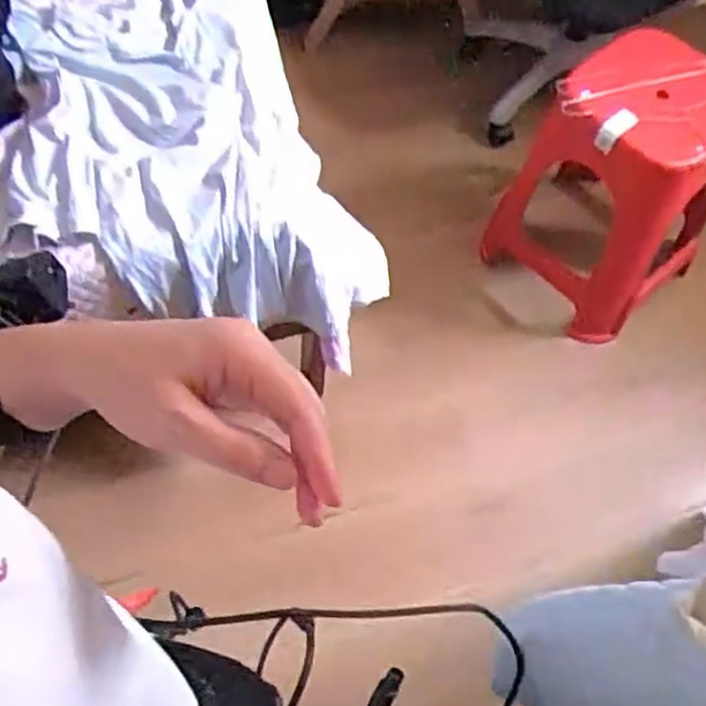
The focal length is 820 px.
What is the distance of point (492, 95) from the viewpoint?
6.933ft

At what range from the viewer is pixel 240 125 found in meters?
1.17

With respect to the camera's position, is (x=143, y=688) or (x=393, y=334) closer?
(x=143, y=688)

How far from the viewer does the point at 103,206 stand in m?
1.08

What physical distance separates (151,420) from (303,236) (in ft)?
2.86

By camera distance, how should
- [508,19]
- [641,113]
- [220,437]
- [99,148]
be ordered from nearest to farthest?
[220,437] → [99,148] → [641,113] → [508,19]

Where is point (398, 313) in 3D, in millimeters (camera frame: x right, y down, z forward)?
(97, -83, 1760)

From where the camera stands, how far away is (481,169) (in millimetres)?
2070

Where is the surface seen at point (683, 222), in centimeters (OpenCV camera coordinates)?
(67.5, -26.6, 168.6)

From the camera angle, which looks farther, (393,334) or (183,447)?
(393,334)

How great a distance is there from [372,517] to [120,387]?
1.29 metres

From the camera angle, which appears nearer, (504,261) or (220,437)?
(220,437)

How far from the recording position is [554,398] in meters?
1.64

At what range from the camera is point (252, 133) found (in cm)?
118.0

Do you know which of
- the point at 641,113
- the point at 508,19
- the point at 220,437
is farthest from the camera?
the point at 508,19

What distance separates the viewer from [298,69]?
216.6 centimetres

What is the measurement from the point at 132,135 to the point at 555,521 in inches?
39.38

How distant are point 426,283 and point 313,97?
1.930 feet

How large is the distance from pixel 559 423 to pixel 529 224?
1.825ft

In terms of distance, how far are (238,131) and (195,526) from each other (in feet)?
2.56

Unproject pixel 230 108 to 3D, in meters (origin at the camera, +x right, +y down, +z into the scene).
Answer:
(-0.176, -0.351, 1.192)

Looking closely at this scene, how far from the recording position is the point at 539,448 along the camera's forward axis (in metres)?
1.59

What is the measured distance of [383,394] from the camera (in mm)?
1675
